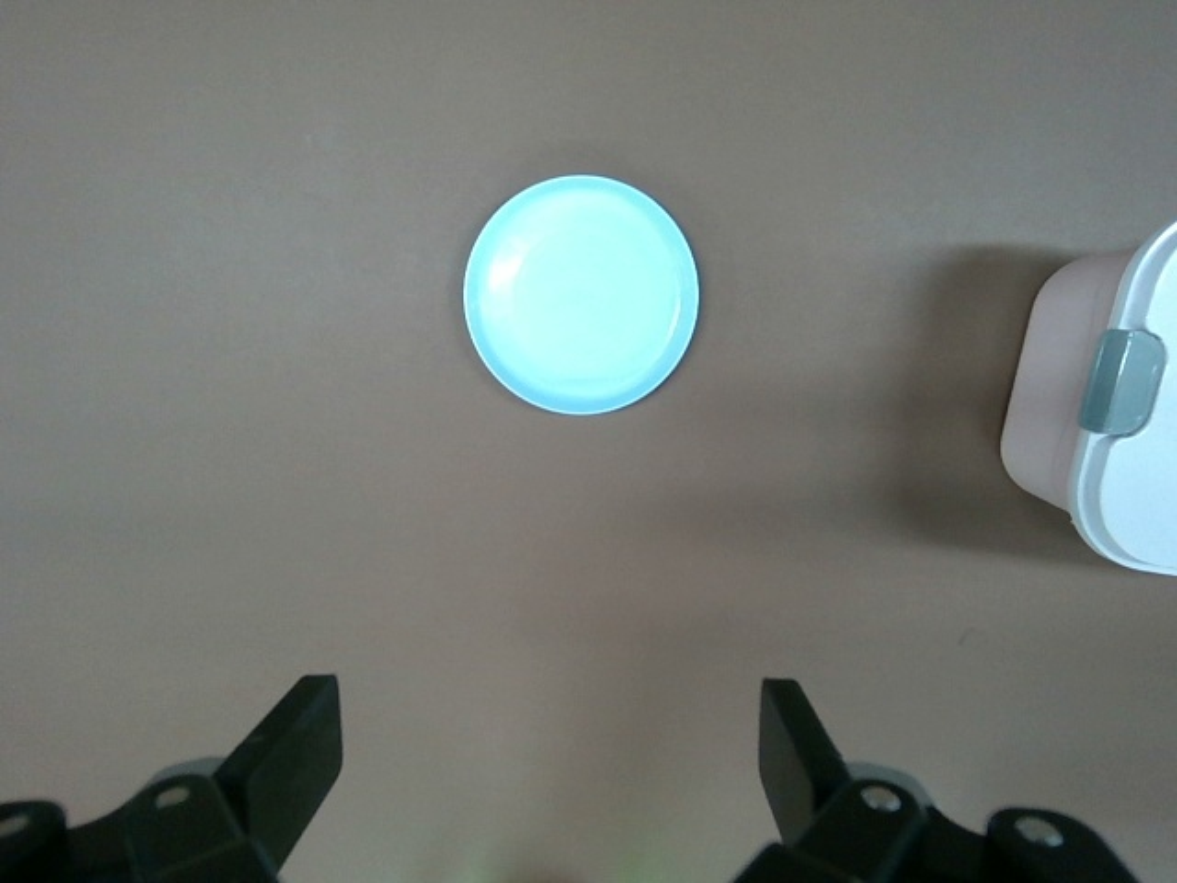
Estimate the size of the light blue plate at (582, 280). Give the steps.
Actual size ≈ 18.6 cm
Opposite edges: (582, 175), (582, 412)
Size in pixels = 412 − 175 = 237 px
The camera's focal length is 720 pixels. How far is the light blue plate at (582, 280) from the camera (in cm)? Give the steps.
Depth = focal length × actual size / size in pixels = 720 × 18.6 / 237 = 56.5 cm
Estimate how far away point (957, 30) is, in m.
0.55
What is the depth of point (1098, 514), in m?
0.46
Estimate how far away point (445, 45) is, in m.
0.55
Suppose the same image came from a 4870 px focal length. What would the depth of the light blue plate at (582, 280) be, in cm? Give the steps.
Depth = focal length × actual size / size in pixels = 4870 × 18.6 / 237 = 382.2 cm
